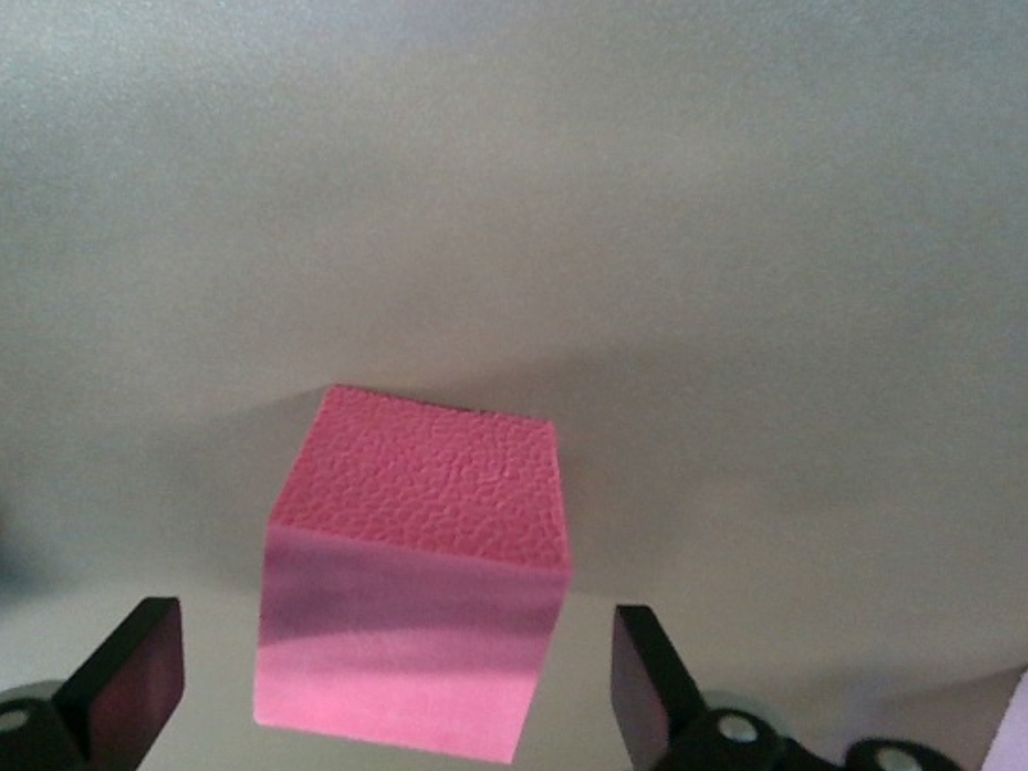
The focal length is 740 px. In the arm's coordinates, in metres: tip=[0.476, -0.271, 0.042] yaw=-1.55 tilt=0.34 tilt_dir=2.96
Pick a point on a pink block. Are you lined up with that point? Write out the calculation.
Pink block: pixel (416, 577)
Where the gripper would land: (398, 642)
Gap right in the picture ≈ 0.006 m
Gap up in the picture ≈ 0.026 m
Picture right, in the arm's axes = (cos(yaw), sin(yaw)) = (cos(-1.55), sin(-1.55)) = (0.021, -1.000)
Picture up, in the arm's axes = (-sin(yaw), cos(yaw)) = (1.000, 0.021)
Move = gap right × picture right + gap up × picture up = 0.006 × (0.021, -1.000) + 0.026 × (1.000, 0.021) = (0.026, -0.005) m
New position = tip + move = (0.476, -0.271) + (0.026, -0.005) = (0.502, -0.276) m
Length of the move = √(0.026² + (-0.005)²) = 0.026 m
Lined up (within 0.02 m)? 0.026 ≥ 0.02, so no
